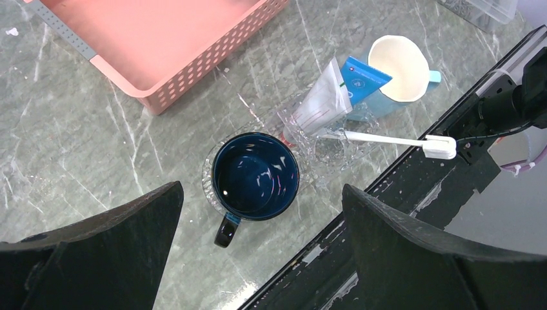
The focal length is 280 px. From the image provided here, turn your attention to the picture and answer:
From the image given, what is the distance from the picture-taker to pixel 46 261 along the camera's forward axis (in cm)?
6.0

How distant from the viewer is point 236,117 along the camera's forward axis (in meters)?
0.38

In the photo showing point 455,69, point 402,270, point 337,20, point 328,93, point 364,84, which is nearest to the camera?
point 402,270

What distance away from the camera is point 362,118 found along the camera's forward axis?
13.39 inches

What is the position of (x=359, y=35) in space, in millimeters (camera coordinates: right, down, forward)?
(143, -200, 458)

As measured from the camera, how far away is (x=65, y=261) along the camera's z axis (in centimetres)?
6.6

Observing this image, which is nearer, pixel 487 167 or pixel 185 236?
pixel 185 236

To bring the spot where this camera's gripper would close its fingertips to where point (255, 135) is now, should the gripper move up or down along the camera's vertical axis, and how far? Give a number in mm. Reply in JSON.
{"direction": "up", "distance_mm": 39}

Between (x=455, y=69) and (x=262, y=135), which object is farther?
(x=455, y=69)

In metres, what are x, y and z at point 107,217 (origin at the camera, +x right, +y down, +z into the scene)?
(-0.057, 0.021, 0.094)

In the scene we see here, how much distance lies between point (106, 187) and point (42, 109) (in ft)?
0.40

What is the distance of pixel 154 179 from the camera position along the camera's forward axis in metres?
0.34

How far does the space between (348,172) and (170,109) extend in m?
0.26

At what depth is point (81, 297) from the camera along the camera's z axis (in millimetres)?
72

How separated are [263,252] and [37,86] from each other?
34.0 cm

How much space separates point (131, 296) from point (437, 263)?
0.10 meters

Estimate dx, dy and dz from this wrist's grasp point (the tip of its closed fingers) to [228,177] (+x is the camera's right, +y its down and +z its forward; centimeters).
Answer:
(-4.9, 0.9, 19.6)

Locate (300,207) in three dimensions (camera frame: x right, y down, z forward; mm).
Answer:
(37, 68, 375)

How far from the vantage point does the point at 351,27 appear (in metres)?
0.46

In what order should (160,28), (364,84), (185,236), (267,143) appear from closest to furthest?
(364,84), (267,143), (185,236), (160,28)

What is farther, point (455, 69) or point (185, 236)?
point (455, 69)

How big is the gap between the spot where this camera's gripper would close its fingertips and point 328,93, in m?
0.14

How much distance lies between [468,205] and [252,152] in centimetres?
35.8

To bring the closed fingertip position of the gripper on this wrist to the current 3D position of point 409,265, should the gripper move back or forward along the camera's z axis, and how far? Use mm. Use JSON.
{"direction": "back", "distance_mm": 73}

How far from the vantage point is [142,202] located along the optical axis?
4.30 inches

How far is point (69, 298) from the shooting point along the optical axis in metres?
0.07

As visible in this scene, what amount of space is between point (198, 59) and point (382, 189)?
0.30m
